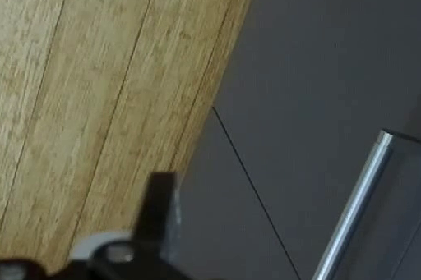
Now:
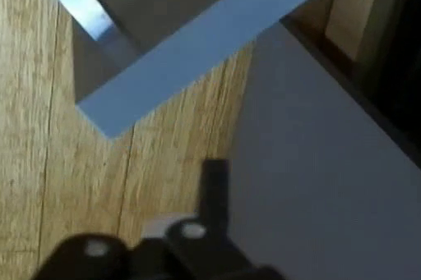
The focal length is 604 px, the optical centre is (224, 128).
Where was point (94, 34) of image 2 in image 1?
moved
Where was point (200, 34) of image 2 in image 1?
moved
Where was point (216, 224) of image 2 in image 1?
on the gripper
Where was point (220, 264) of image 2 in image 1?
on the gripper
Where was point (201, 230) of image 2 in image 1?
on the gripper
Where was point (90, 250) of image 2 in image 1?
on the gripper
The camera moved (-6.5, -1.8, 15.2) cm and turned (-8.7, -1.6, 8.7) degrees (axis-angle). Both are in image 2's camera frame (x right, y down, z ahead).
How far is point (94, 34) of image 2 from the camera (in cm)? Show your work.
Match in image 1: it moved, so can't triangulate
Estimated depth ≈ 23.2 cm
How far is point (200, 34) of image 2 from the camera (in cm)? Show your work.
Match in image 1: it moved, so can't triangulate
Estimated depth ≈ 21.0 cm
